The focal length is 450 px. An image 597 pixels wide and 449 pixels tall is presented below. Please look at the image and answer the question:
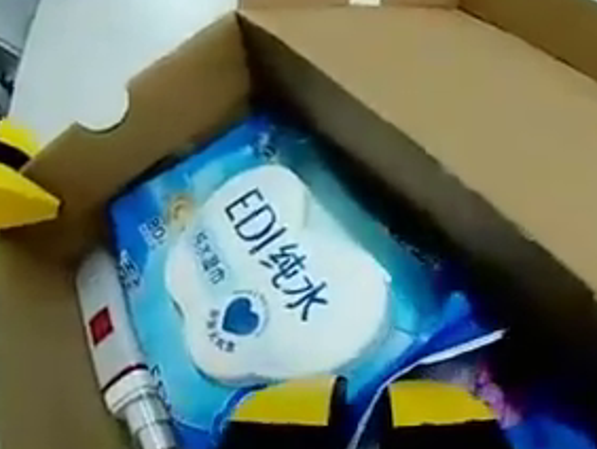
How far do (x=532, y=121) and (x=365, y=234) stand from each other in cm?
6.9

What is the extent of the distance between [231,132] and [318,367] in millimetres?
130

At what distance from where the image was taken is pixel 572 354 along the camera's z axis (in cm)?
8.9

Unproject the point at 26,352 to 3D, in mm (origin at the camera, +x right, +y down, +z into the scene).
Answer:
(-107, 52, 146)

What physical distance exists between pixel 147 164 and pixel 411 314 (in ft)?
0.479

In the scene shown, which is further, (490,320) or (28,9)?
(28,9)

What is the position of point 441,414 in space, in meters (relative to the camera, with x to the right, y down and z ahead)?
(0.029, 0.042, 0.087)

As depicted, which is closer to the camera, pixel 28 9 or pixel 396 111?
pixel 396 111

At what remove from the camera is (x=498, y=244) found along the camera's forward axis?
0.097m

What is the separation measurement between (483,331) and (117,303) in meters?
0.158

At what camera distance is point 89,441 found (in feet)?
0.473

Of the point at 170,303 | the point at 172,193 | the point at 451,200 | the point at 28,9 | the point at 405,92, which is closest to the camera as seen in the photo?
the point at 451,200

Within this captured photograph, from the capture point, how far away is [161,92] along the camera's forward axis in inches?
7.54

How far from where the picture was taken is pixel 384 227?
6.03 inches

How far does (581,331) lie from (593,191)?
40 millimetres

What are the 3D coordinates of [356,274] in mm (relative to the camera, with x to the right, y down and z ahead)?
(19, 17, 146)

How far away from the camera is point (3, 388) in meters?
0.120

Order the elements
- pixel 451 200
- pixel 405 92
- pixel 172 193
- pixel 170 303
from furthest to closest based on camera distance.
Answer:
1. pixel 172 193
2. pixel 170 303
3. pixel 405 92
4. pixel 451 200

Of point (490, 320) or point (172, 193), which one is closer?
point (490, 320)

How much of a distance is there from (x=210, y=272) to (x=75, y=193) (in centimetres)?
8.6

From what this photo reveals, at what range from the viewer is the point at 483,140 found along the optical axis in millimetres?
111

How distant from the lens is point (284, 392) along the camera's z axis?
101mm

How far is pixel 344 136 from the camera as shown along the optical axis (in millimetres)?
152
